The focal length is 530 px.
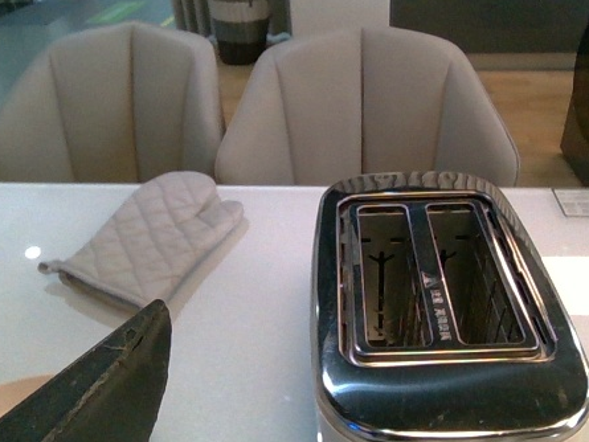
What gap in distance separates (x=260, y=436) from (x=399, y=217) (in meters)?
0.23

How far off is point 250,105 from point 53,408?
0.85 metres

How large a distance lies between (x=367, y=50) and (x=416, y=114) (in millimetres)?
140

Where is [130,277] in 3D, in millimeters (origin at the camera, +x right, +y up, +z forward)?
(-182, -62, 609)

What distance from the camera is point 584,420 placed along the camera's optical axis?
0.26m

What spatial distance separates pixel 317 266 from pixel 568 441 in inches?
7.09

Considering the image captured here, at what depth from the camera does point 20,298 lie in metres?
0.65

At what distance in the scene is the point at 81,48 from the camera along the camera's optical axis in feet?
3.35

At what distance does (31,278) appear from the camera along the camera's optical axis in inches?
26.62

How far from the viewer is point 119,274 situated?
2.002 feet

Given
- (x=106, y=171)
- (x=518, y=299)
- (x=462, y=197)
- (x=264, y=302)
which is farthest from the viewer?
(x=106, y=171)

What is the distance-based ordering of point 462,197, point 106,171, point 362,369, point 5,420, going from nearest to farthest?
point 5,420 → point 362,369 → point 462,197 → point 106,171

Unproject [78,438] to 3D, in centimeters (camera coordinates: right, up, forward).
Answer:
(-2.9, -2.9, 7.4)

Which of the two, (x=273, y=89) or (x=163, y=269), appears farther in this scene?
(x=273, y=89)

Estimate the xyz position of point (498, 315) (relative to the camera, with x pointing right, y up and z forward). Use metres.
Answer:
(0.139, -0.065, 0.351)

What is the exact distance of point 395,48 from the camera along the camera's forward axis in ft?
2.93

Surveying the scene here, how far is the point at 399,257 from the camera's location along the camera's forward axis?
1.438 ft

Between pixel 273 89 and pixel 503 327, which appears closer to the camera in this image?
pixel 503 327

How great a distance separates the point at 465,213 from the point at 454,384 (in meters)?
0.17

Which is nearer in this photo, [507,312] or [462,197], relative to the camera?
[507,312]

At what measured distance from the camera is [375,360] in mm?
292

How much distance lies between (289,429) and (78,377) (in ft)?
1.41

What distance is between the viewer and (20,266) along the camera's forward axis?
69.8cm
